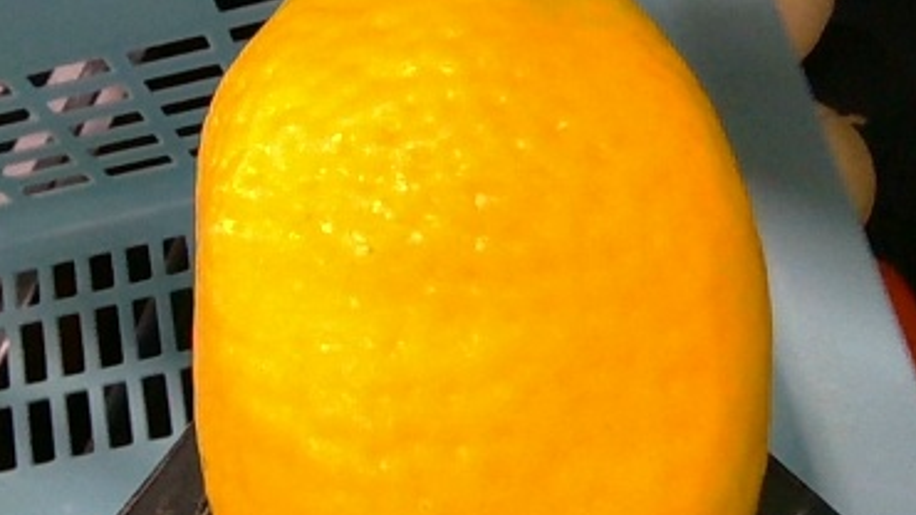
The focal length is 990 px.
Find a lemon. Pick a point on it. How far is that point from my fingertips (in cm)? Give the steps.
Where the fingertips would meet: pixel (449, 429), depth ≈ 10.0 cm
Lemon: pixel (483, 342), depth ≈ 6.7 cm
Forward = object depth - fingertip depth = 6.7 - 10.0 = -3.3 cm
Right of the fingertips ≈ 0.0 cm
Down from the fingertips ≈ -1.3 cm
Total distance = √(forward² + right² + down²) = √((-3.3)² + 0.0² + (-1.3)²) = 3.5 cm
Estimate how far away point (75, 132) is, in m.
0.32
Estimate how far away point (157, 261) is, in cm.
34.5
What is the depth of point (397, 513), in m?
0.07
